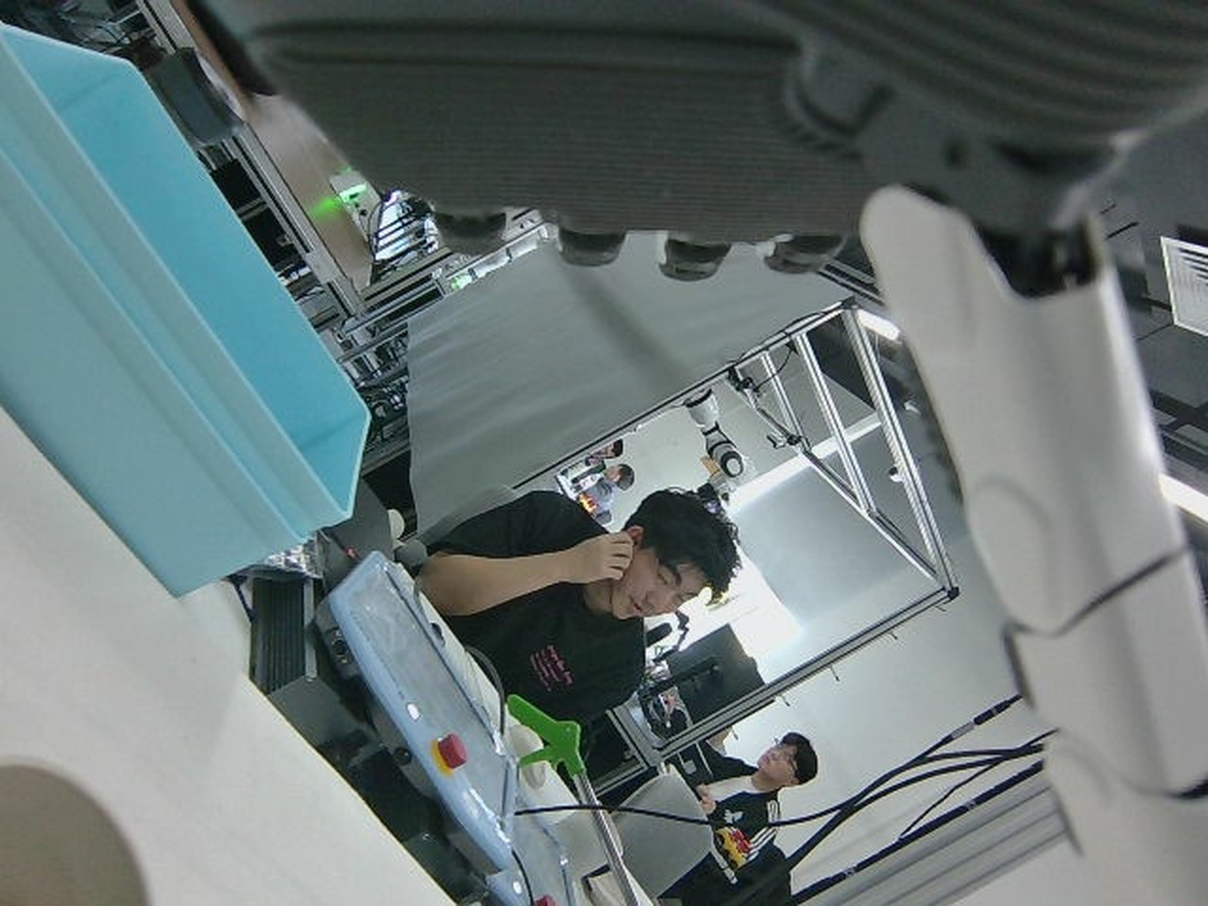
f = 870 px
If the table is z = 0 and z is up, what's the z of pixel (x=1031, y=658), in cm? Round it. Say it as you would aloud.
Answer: Thirty-three centimetres.
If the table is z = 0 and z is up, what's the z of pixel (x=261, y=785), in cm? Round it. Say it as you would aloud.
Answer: Zero centimetres.
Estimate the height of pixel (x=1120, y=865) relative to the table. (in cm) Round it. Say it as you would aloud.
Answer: Thirty-two centimetres.
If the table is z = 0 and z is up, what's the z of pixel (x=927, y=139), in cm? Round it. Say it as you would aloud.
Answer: Thirty-three centimetres.
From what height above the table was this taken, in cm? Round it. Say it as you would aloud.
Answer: Thirty centimetres.
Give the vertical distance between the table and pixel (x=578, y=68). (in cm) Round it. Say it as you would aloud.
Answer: Thirty-one centimetres.
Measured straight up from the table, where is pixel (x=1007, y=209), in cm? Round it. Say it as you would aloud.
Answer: Thirty-four centimetres.
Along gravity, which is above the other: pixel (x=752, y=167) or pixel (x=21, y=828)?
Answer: Pixel (x=752, y=167).
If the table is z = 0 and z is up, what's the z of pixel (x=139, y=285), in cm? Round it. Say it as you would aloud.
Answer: Ten centimetres.
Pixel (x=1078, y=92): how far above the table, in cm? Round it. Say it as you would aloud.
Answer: Thirty-four centimetres.
